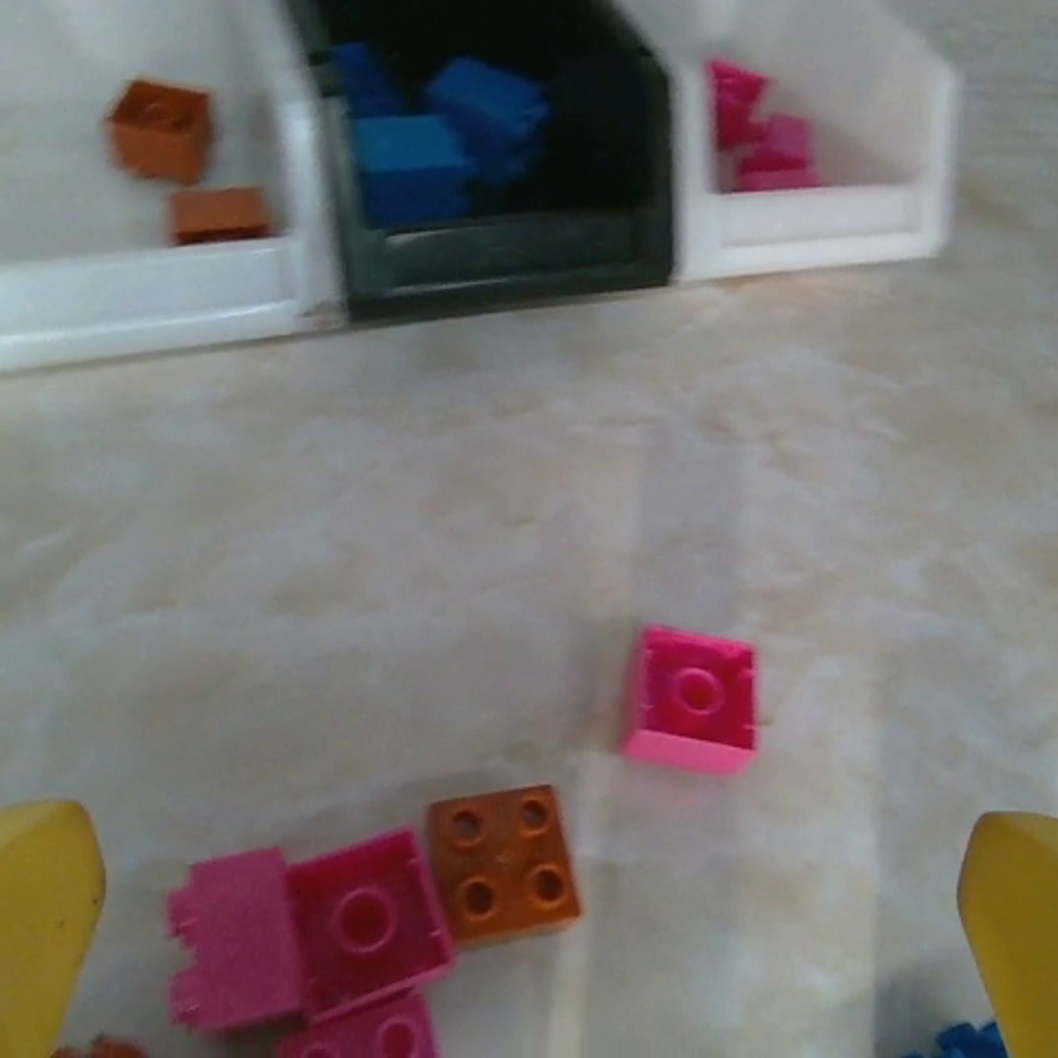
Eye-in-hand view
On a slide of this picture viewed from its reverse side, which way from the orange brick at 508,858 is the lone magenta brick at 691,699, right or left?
Left
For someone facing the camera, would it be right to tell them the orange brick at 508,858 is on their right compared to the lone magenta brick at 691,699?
Yes
